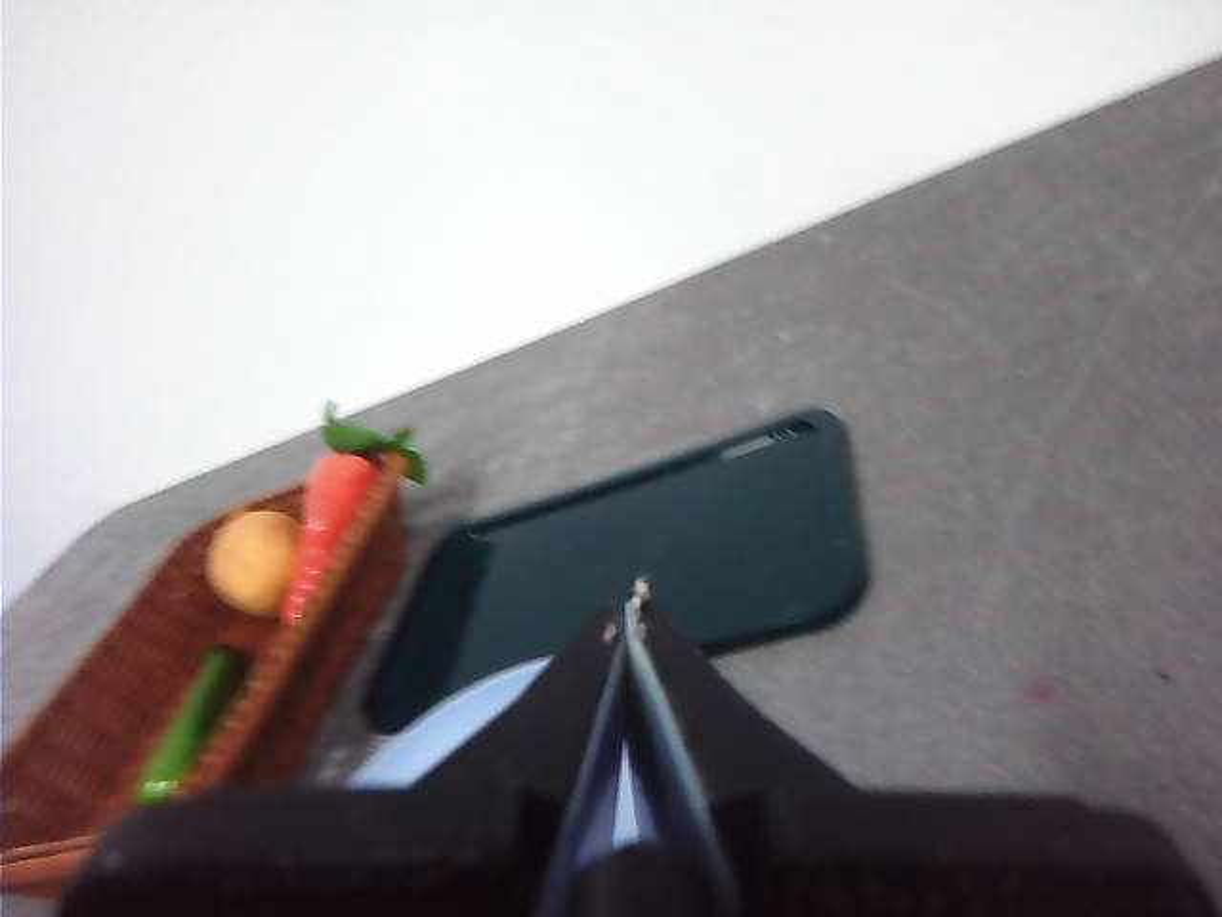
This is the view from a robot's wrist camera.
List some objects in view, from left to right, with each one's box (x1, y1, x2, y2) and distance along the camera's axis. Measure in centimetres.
brown basket: [0, 455, 405, 896], 48.2 cm
green cucumber: [136, 644, 248, 802], 50.6 cm
orange round fruit: [206, 510, 298, 617], 52.5 cm
orange carrot: [281, 453, 378, 625], 53.4 cm
dark green cutting board: [367, 411, 867, 732], 42.4 cm

